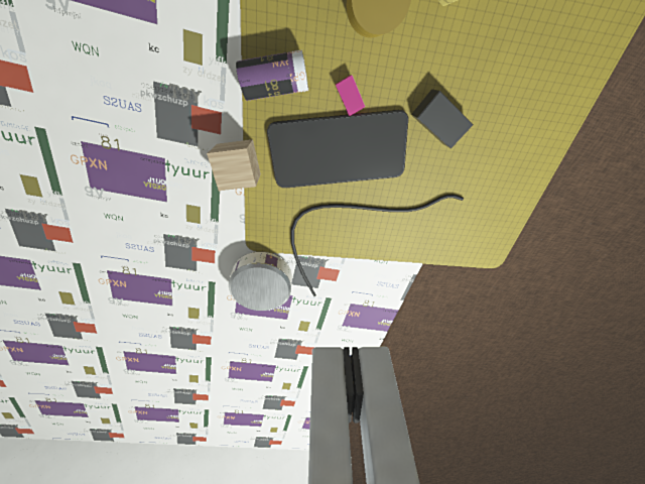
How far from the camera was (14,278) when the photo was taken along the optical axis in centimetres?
39.3

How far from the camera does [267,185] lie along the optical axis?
340mm

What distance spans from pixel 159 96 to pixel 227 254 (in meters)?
0.199

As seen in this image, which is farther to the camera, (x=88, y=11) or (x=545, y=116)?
(x=545, y=116)

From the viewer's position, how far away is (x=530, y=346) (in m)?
1.632

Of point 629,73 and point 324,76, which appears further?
point 629,73

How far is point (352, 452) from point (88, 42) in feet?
9.012

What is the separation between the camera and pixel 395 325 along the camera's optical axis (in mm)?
1469

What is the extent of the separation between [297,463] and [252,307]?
54.4cm

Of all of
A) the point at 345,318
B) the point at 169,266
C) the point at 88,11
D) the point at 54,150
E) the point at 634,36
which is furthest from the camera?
the point at 634,36

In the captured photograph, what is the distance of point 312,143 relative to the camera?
31.0 cm

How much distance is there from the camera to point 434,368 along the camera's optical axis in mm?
1695

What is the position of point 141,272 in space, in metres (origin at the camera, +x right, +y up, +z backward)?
(-0.256, -0.044, -0.399)

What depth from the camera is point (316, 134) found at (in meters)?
0.305

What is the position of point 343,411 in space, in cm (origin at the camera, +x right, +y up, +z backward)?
(0.6, -4.9, -8.1)

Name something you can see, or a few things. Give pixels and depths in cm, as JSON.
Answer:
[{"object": "battery", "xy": [272, 75], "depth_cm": 25.2}, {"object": "phone", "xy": [339, 148], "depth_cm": 31.4}, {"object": "block", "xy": [234, 164], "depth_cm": 28.6}, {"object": "cylinder", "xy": [376, 15], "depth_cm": 23.2}, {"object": "can", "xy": [260, 281], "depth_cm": 37.4}]

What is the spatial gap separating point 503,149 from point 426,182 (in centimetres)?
9.3

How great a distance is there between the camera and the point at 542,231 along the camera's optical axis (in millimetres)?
1204
